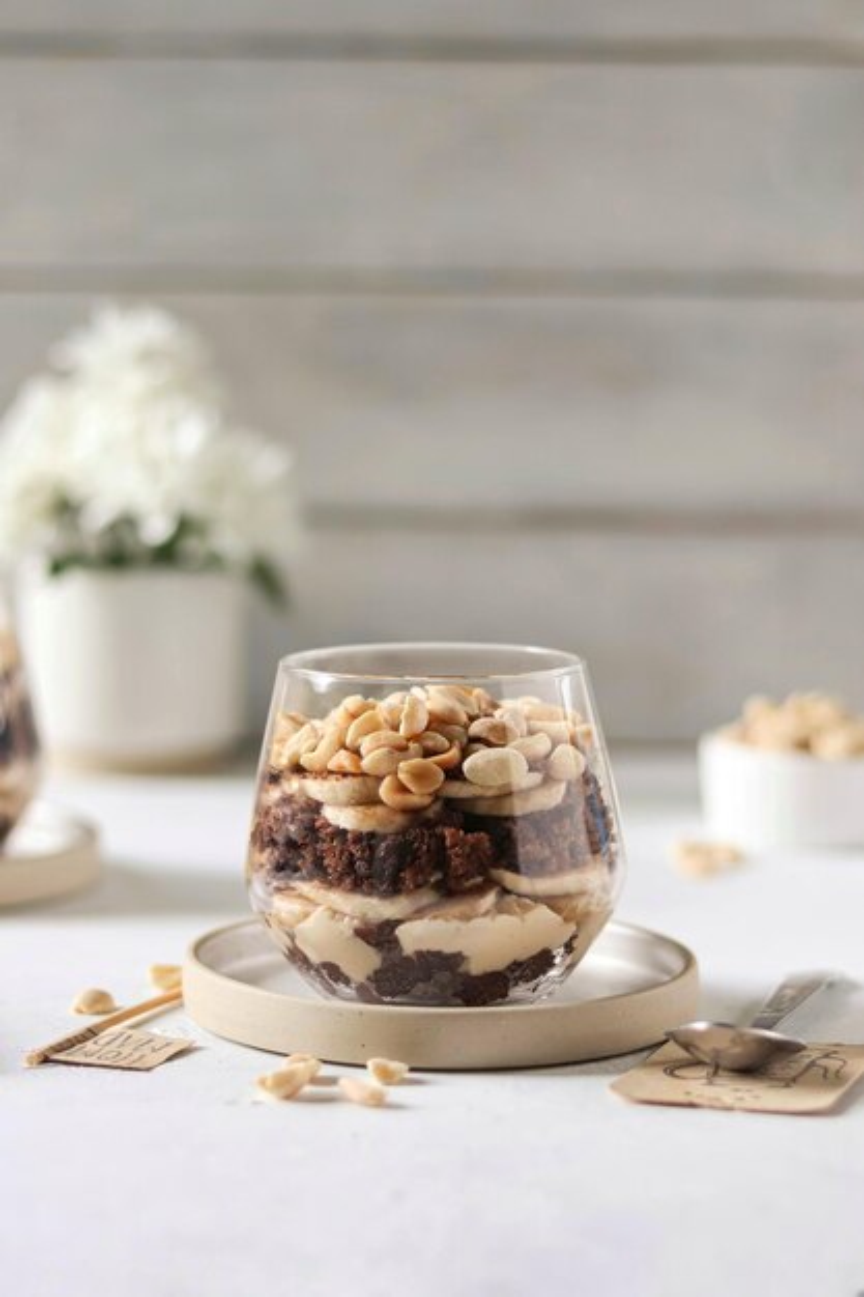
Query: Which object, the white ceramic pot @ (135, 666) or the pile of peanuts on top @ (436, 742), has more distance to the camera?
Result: The white ceramic pot
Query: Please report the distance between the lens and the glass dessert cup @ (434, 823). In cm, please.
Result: Around 73.9 centimeters
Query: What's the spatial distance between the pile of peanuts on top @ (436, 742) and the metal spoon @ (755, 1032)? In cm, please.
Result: Around 11.0 centimeters
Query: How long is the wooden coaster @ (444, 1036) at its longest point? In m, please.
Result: Around 0.132 meters
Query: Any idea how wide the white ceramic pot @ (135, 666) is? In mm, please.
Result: Around 104 millimeters
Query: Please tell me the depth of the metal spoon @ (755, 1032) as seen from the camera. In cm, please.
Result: Around 73.4 centimeters
